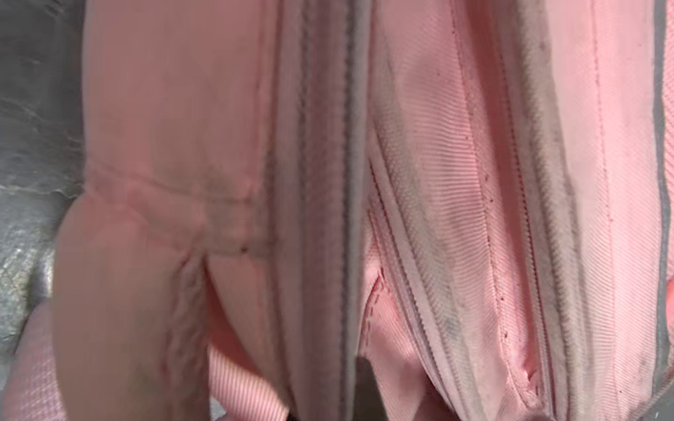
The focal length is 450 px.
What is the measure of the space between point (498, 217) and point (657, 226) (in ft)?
0.16

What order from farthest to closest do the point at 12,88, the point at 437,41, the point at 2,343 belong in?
the point at 2,343
the point at 12,88
the point at 437,41

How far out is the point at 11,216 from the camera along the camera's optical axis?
121mm

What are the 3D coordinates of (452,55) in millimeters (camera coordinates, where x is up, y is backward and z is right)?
(32, -94, 25)

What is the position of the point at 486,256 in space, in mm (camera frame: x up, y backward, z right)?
(-10, -119, 39)

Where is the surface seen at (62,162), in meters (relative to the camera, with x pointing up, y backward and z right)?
(0.013, -0.122, -0.075)

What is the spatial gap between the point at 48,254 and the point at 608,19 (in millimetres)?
152

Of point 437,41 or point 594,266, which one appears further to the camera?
point 594,266

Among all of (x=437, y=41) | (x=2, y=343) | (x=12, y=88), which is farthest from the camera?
(x=2, y=343)

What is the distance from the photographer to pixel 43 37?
10.9 cm

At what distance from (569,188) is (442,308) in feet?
0.14

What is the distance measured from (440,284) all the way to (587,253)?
3.8cm

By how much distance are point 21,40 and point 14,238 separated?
5.0 centimetres

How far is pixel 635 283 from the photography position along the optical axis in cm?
13.0

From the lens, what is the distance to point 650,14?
96 mm

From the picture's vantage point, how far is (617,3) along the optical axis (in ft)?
0.29

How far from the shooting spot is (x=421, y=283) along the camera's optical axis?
0.386ft

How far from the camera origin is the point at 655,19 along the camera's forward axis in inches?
3.87

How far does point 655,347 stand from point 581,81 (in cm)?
10.2

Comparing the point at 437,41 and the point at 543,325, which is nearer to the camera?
the point at 437,41

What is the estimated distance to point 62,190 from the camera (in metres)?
0.12

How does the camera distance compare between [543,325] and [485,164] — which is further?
[543,325]

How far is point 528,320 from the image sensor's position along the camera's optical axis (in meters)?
0.13
